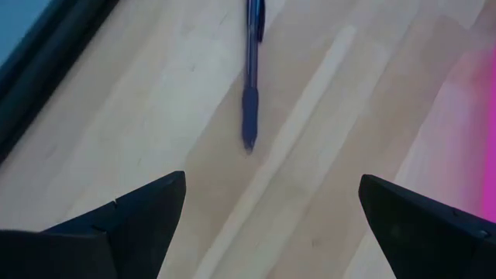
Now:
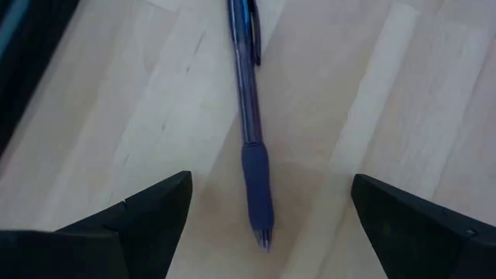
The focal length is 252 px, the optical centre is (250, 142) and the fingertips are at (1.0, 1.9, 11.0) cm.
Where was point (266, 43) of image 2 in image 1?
[267, 29]
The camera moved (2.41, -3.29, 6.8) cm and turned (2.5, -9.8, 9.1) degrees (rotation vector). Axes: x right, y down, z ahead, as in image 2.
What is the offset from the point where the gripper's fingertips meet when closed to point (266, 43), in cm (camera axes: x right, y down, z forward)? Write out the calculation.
Match in image 1: (267, 29)
Lens distortion: small
With the camera's turn undone = (267, 29) rotated by (-2.5, 9.8, -9.1) degrees = (293, 35)
Parallax in x = 293 - 266 = 27 px
Pixels from centre = 293 - 250 = 43 px
Depth = (focal length * move right - pixels from centre * move ahead) / parallax = (252 * 2.41 - 43 * 6.8) / 27 = (607.32 - 292.4) / 27 = 314.92 / 27 = 11.7 cm
Right of the camera = (x - centre x) * depth / focal length = (266 - 250) * 11.7 / 252 = 0.7 cm
Down from the camera = (y - centre y) * depth / focal length = (43 - 142) * 11.7 / 252 = -4.6 cm
From the fingertips = (right, down, depth) - fingertips = (0.7, -4.6, 11.7) - (1.0, 1.9, 11.0) = (-0.3, -6.5, 0.7) cm
Would the fingertips close on that exact spot? no
